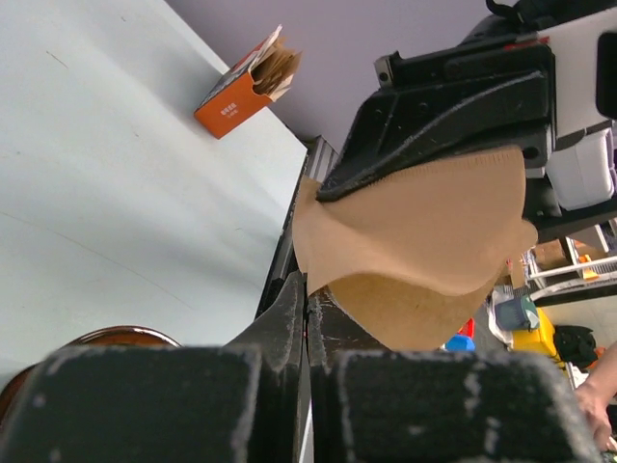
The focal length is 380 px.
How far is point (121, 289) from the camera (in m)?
0.425
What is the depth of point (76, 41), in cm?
47.6
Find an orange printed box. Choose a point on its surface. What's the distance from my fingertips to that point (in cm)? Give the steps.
Where the fingertips would meet: pixel (307, 279), depth: about 14.9 cm
Orange printed box: pixel (257, 81), depth: about 53.6 cm
Ahead = object depth - fingertip depth = 53.6 - 14.9 = 38.7 cm
Right of the fingertips: about -7.5 cm
Down from the fingertips: about -23.6 cm
Straight-line distance = sqrt(ahead^2 + right^2 + down^2) = sqrt(38.7^2 + (-7.5)^2 + (-23.6)^2) = 45.9 cm
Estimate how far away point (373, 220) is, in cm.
17.5
